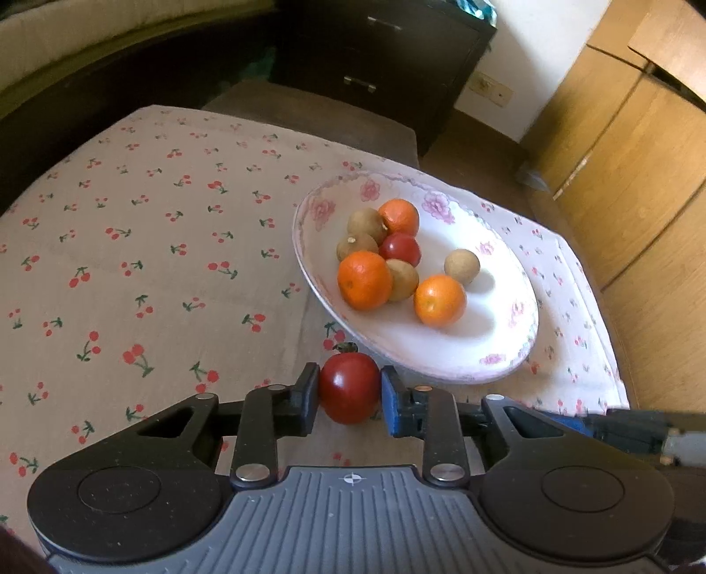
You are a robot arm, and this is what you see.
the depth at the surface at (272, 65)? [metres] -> 0.743
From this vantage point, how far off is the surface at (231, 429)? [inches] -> 3.6
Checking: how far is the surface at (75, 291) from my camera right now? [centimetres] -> 14.4
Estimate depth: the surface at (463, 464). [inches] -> 2.5
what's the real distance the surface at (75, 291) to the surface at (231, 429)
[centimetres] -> 14.2
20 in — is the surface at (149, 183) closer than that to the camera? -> Yes.
